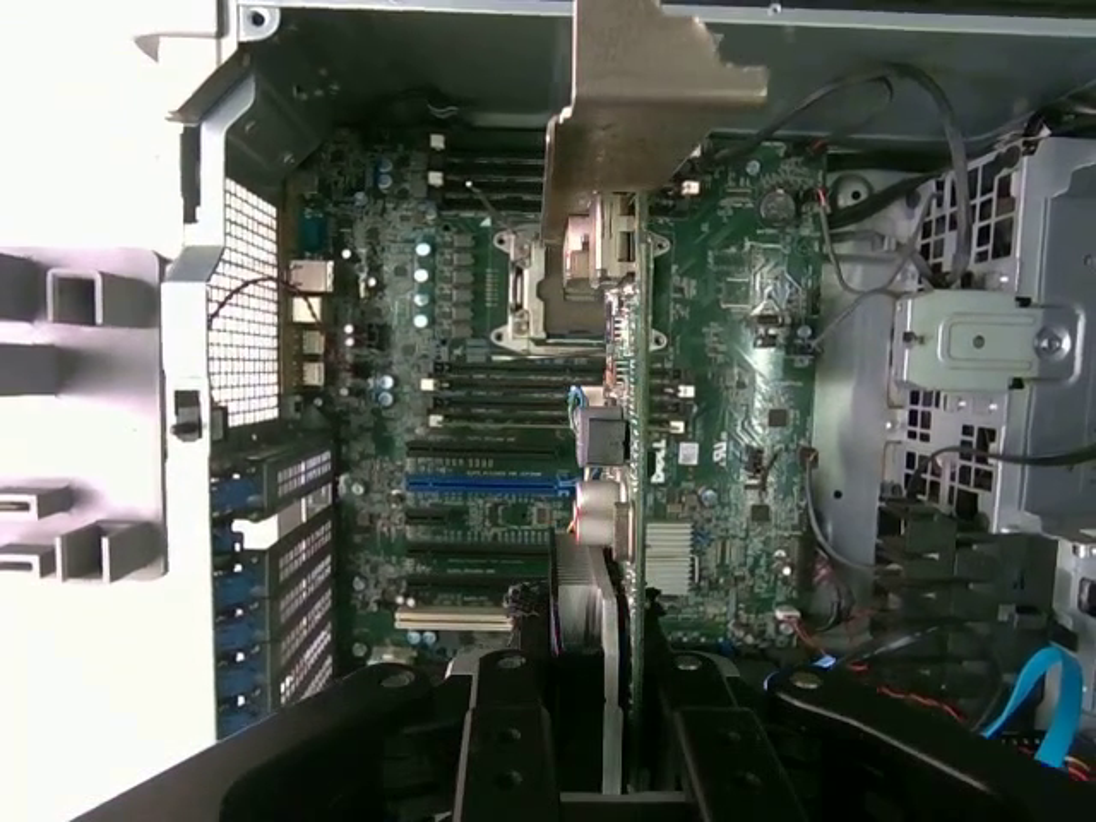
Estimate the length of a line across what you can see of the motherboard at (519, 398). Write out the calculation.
Physical size ≈ 29.7 cm
Opposite edges: (312, 398), (810, 398)
Apparent size = 810 - 312 = 498 px
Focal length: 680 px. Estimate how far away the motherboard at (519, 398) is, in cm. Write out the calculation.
Depth = focal length * physical size / apparent size = 680 * 29.7 / 498 = 40.6 cm
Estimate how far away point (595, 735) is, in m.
0.114
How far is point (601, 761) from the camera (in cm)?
11.3
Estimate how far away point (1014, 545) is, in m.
0.336
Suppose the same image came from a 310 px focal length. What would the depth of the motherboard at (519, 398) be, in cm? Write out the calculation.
Depth = focal length * physical size / apparent size = 310 * 29.7 / 498 = 18.5 cm
